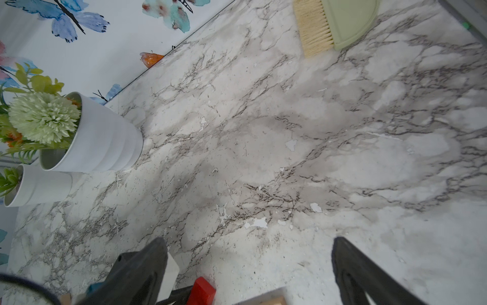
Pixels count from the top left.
Q: How much space is there between your fingertips and the green hand brush in cm?
A: 29.1 centimeters
Q: To aim the TCP right at the red block, is that up or down in the image?
A: Down
Q: The red block: left or right of the hand?
A: Left
Q: Determine the axial distance between the fingertips and the red block. I need it in cm.
A: 5.8 centimeters
